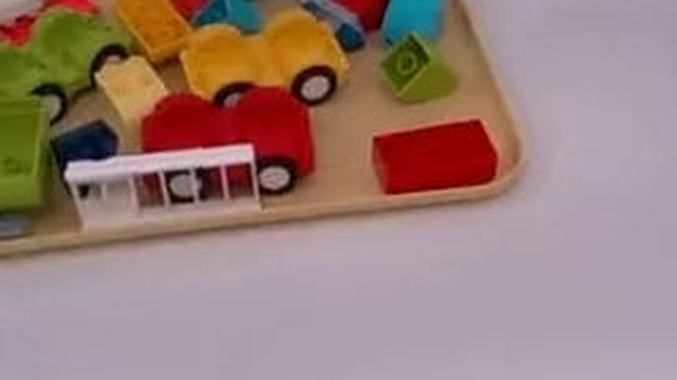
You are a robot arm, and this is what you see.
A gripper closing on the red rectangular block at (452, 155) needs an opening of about 3.7 centimeters.
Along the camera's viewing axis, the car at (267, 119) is 52.2 centimeters out.
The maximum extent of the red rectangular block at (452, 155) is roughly 6.5 centimeters.
